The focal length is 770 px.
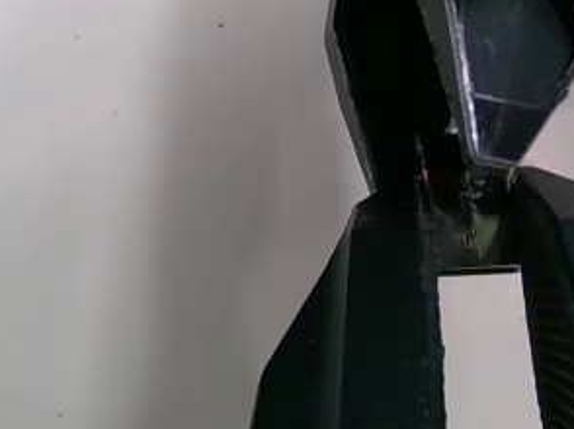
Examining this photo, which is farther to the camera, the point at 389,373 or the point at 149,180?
the point at 149,180

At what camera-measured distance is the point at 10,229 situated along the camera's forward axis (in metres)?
0.293

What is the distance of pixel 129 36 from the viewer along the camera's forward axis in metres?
0.327

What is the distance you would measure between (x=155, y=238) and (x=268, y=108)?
0.199ft

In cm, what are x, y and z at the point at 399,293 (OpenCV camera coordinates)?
(1.0, 0.7, 7.2)

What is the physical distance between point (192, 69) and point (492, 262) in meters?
0.232

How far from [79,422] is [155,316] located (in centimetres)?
3.6

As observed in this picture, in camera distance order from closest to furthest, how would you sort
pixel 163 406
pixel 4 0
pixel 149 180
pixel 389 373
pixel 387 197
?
1. pixel 389 373
2. pixel 387 197
3. pixel 163 406
4. pixel 149 180
5. pixel 4 0

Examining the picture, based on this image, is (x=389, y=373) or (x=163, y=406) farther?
(x=163, y=406)

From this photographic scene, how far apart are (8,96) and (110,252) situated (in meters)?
0.103

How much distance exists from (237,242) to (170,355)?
40mm

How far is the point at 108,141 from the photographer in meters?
0.300

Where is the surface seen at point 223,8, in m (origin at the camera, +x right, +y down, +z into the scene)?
(-0.026, -0.085, 0.317)

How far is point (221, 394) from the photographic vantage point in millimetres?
232

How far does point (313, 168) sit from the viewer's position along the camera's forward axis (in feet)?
0.857

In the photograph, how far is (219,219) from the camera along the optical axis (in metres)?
0.264

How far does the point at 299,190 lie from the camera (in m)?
0.259

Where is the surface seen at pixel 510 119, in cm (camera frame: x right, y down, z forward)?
(2.5, -1.1, 8.5)

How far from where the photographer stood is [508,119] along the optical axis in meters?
0.086

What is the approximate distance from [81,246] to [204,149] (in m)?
0.053

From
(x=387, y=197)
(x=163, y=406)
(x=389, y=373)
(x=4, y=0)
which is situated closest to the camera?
(x=389, y=373)

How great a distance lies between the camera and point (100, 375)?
250 millimetres
